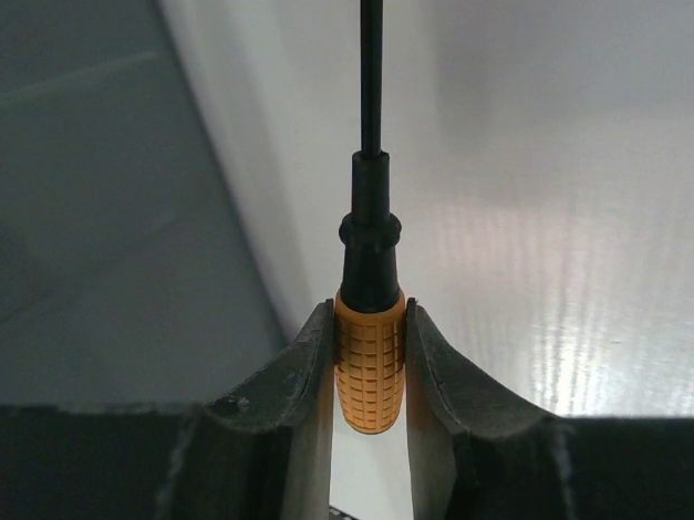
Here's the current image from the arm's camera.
Can you tell how much farther the camera is from the spot at (604, 189) than from the thin black shaft at (370, 71)? Use mm. Answer in a sentence.
The depth of the spot at (604, 189) exceeds that of the thin black shaft at (370, 71) by 47 mm.
Where along the depth axis is the orange handle at (370, 364), counting from the camera? Use mm. Answer in a sentence.
The camera is separated from the orange handle at (370, 364) by 136 mm.
The spot at (352, 399) and the spot at (259, 148): which of them is farther from the lens? Answer in a sentence.
From the camera's viewpoint, the farther of the spot at (352, 399) and the spot at (259, 148) is the spot at (259, 148).
Where along the depth axis is the spot at (598, 217), counting from the camera? Use mm. Answer in a sentence.
The depth of the spot at (598, 217) is 155 mm.
Give me the depth of the spot at (118, 501). Use mm. Answer in a sentence.
The depth of the spot at (118, 501) is 32 mm.
Less than 60 mm between the lens and the spot at (386, 190)?
No.
